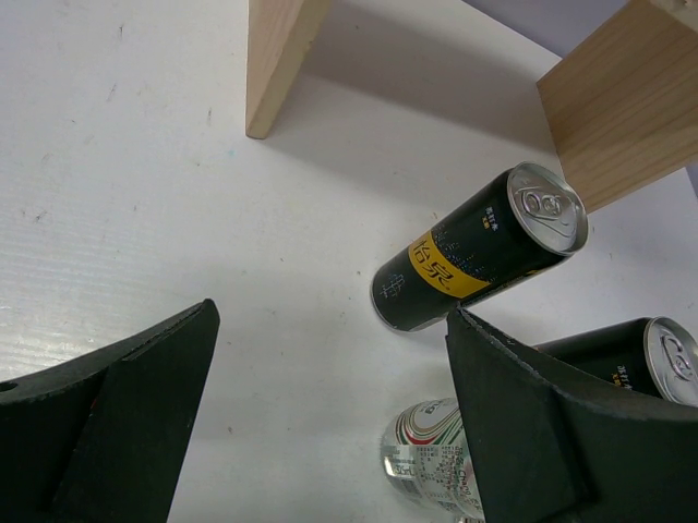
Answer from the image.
[request] I want to know the distance between the gripper fingertips and the black can seen at (521, 226). [centimeters]
[reply] 11.0 centimeters.
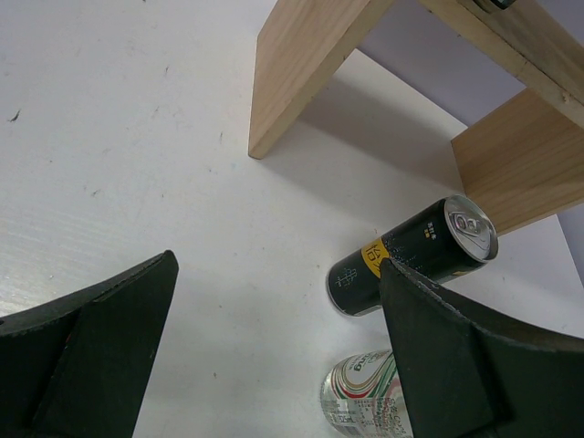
[request] I want to know the distance between the gripper fingertips and the black can seen at (449, 241). [centimeters]
[reply] 14.4 centimeters.
